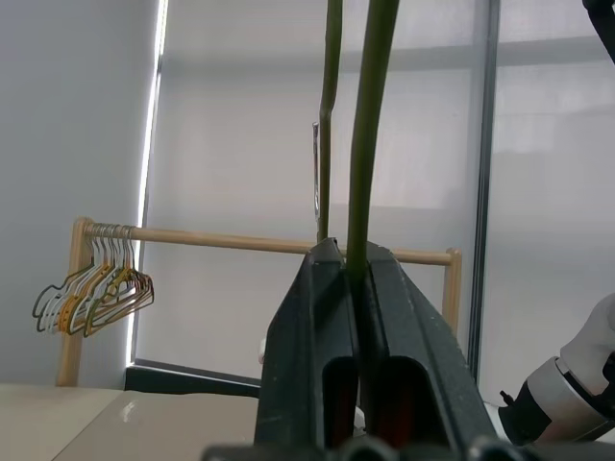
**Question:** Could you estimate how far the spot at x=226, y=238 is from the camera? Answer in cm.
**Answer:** 79.2cm

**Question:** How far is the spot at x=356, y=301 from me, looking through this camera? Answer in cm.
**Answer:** 7.4cm

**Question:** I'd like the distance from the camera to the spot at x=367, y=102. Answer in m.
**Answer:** 0.061m

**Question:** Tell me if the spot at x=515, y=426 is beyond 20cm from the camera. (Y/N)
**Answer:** Y

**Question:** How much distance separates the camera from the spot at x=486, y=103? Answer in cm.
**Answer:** 115.8cm

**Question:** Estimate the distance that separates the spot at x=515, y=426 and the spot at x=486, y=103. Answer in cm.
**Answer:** 106.7cm

